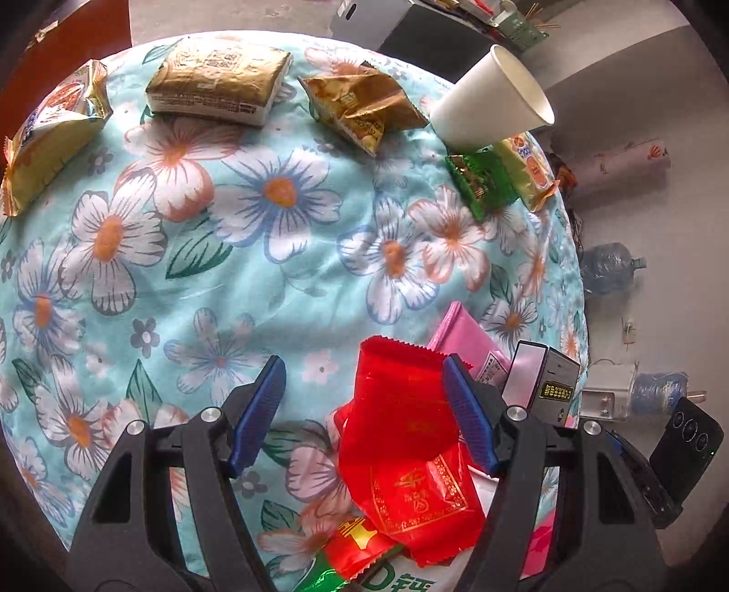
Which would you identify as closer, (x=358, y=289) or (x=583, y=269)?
(x=358, y=289)

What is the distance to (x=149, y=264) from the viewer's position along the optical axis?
0.097 meters

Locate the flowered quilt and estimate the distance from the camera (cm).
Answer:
(219, 255), 11.2 cm

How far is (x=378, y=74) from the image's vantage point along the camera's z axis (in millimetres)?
139

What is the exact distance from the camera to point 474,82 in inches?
5.61

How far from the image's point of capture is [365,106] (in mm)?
140

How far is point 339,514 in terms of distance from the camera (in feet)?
0.401

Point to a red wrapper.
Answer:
[401, 410]

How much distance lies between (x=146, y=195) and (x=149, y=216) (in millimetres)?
12

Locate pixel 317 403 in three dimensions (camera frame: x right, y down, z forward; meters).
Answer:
(-0.024, 0.055, 0.126)

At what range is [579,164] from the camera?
1006mm

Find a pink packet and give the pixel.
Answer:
(469,342)

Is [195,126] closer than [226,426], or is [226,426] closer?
[226,426]

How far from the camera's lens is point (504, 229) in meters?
0.203

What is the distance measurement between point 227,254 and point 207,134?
0.073 metres

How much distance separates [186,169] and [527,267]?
0.249m

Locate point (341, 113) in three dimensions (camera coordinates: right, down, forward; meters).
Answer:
(-0.015, -0.101, 0.137)

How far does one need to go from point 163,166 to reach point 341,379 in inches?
5.60

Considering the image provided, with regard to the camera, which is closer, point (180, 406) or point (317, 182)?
point (180, 406)

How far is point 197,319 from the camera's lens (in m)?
0.106
